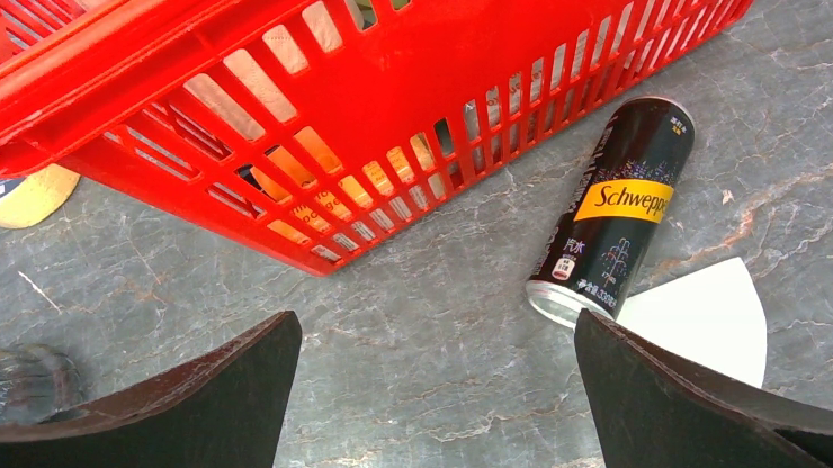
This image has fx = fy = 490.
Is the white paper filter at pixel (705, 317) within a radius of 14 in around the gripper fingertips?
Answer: Yes
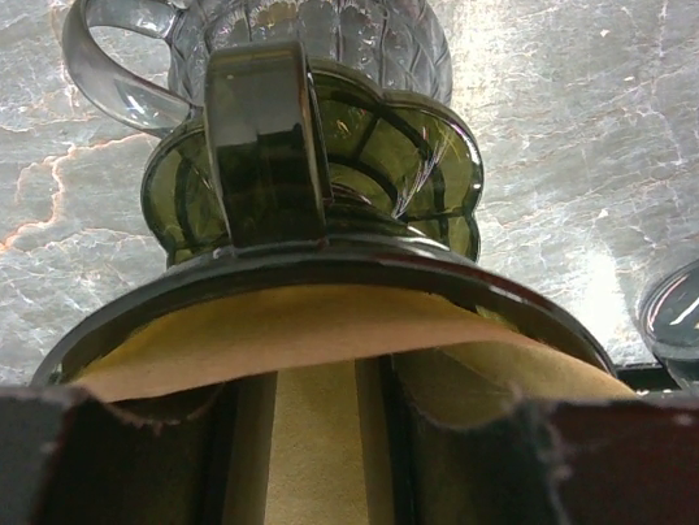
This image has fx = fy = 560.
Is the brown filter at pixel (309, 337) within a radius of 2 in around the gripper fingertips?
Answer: No
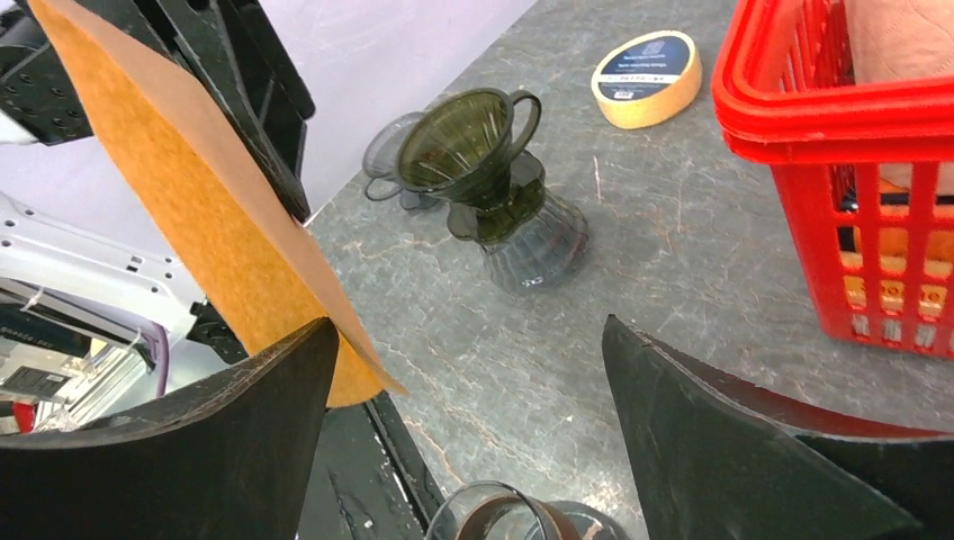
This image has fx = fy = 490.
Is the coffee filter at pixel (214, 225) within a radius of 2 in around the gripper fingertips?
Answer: No
